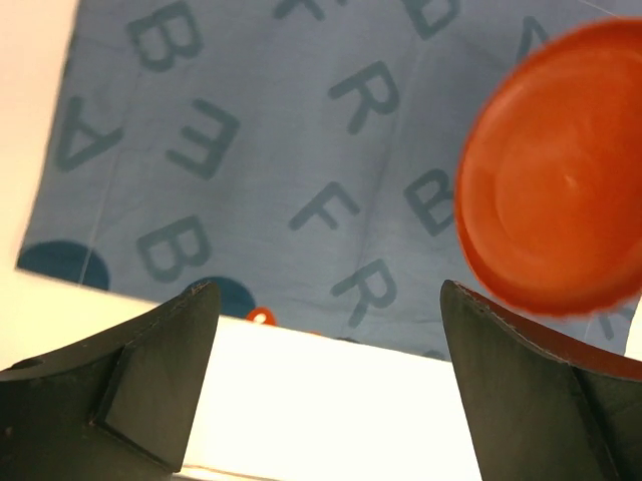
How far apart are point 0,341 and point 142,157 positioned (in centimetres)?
19.2

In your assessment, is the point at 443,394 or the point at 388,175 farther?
the point at 443,394

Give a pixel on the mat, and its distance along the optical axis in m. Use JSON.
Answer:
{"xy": [251, 150], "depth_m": 0.336}

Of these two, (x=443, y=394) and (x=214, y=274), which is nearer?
(x=214, y=274)

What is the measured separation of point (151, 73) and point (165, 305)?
0.273 m

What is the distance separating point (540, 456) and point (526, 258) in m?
0.205

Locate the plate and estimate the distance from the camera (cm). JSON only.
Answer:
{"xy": [561, 190], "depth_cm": 25.1}

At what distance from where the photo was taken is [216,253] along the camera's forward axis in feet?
1.114

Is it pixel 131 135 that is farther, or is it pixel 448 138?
pixel 448 138

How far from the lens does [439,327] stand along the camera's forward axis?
379mm

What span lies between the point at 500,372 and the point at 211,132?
29.9cm

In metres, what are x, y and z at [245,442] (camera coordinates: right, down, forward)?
(-0.075, 0.187, 0.361)

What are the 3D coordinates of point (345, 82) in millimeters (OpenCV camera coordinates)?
(17, -139, 342)

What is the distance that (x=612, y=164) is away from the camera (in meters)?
0.241

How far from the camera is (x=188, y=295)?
0.126 meters

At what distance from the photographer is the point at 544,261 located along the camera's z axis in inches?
10.23

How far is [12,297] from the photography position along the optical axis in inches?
12.54

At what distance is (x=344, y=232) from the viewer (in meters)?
0.355

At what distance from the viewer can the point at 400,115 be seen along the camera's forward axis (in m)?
0.352
